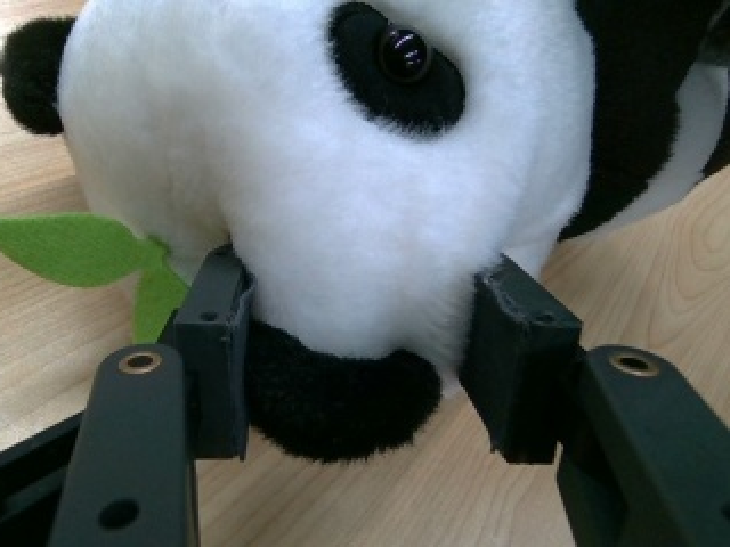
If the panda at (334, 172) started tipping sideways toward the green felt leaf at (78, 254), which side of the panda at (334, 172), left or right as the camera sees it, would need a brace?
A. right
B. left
B
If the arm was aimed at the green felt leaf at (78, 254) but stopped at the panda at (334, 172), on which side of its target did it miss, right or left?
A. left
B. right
B
